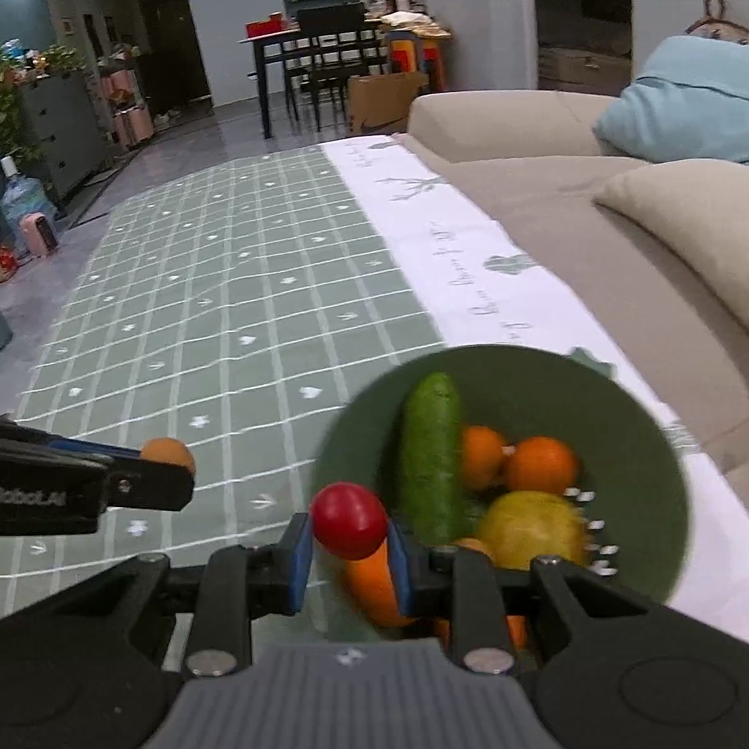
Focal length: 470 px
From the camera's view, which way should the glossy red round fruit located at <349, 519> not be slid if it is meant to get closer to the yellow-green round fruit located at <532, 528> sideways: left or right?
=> left
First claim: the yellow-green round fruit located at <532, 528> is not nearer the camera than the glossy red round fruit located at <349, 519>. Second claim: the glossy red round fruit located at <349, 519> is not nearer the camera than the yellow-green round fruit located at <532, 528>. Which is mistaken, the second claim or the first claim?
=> the second claim
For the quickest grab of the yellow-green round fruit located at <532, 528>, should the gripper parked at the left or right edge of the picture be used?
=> right
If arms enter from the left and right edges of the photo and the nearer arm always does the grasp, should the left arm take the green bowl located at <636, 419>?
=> no
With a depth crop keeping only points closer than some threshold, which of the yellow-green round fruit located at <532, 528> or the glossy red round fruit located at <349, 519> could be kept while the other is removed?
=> the glossy red round fruit
